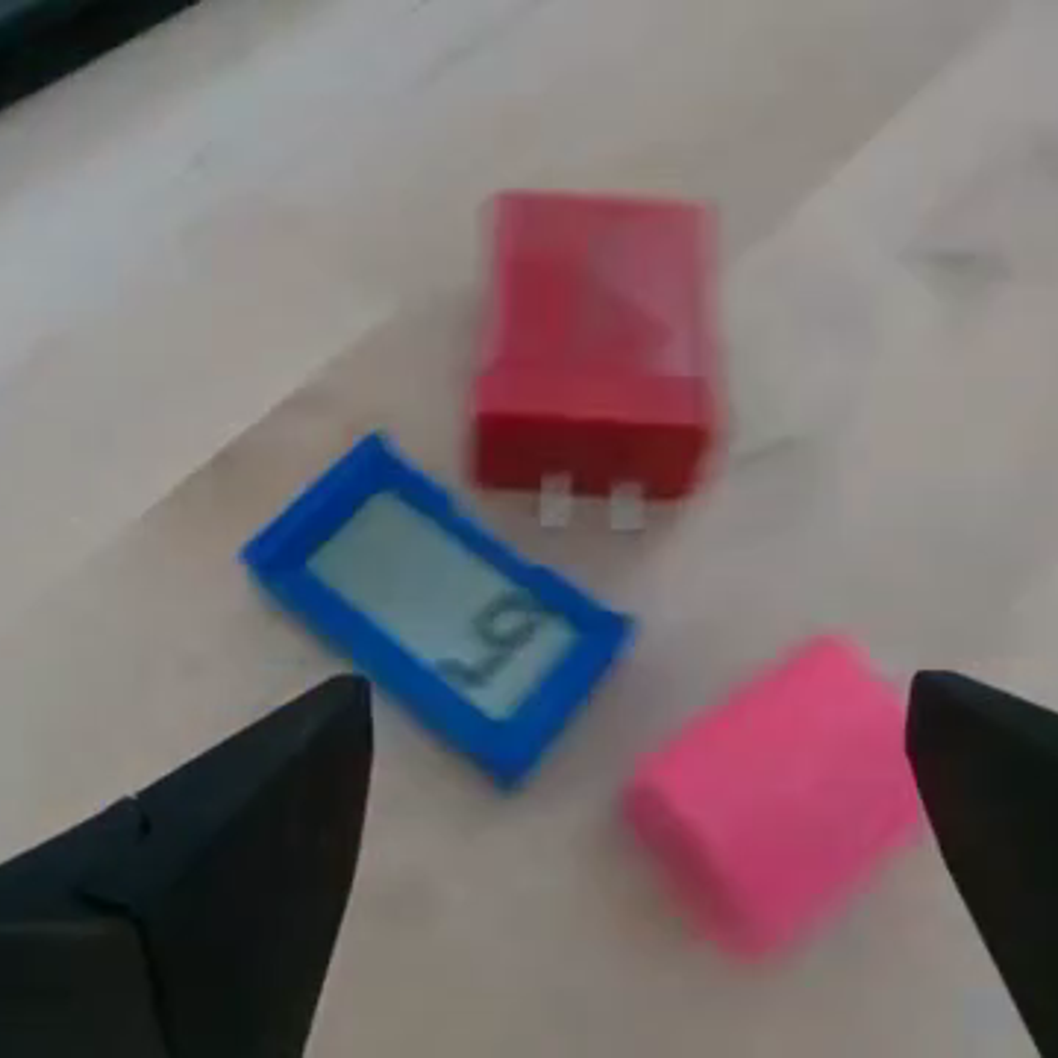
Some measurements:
relative to the pink block located at x=780, y=792, is the red block located at x=601, y=336 left or right in the picture?
A. left B. right
A

To bring the pink block located at x=780, y=792 over to the red block located at x=601, y=336, does the robot need to move it down or up in the image?
A. up B. down
A

Is the measured width of the red block located at x=601, y=336 above 8 cm?
A. No B. Yes
A

